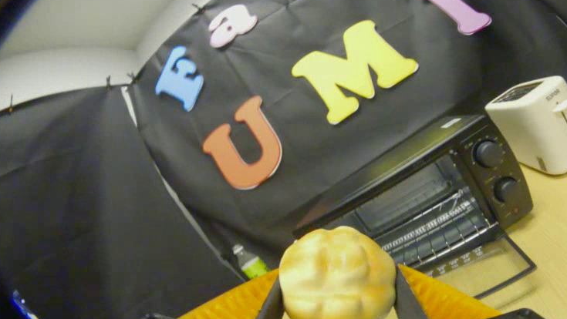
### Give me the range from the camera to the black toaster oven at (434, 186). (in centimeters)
43.9 centimeters.

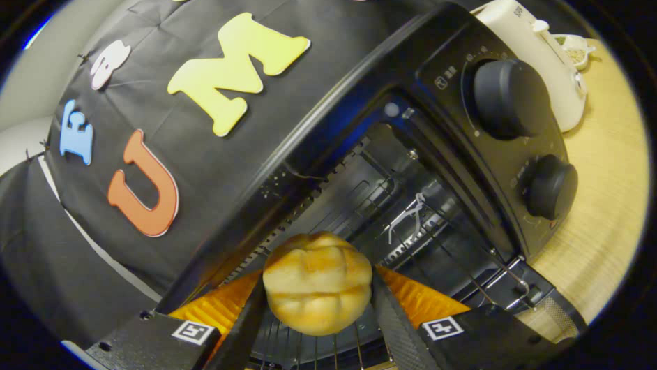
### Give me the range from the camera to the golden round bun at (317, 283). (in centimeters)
11.3 centimeters.

